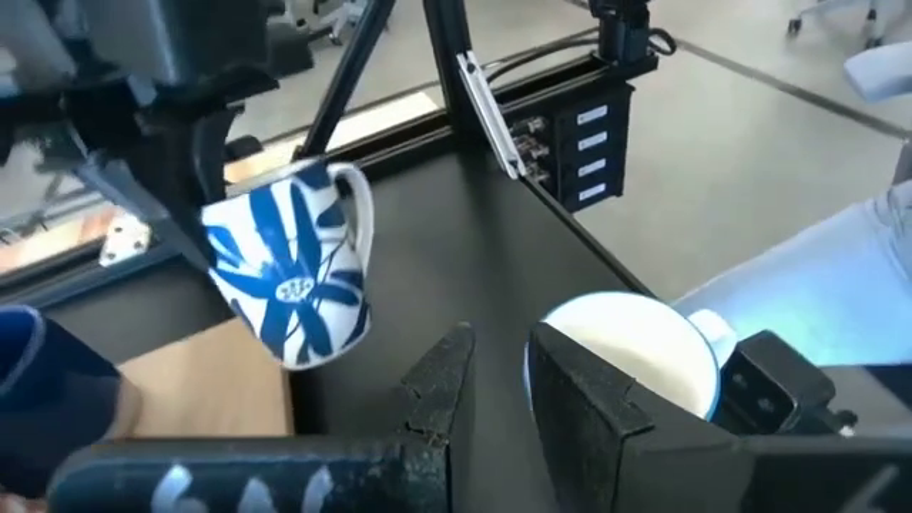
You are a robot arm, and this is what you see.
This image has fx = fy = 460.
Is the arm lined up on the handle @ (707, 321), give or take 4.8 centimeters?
no

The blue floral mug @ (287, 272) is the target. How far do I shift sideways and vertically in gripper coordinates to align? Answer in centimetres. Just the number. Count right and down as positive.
-10.2, 3.4

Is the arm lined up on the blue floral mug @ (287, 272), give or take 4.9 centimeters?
no

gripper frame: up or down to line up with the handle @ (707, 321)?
down

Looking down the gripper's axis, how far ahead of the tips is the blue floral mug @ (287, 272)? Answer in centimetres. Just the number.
13.1

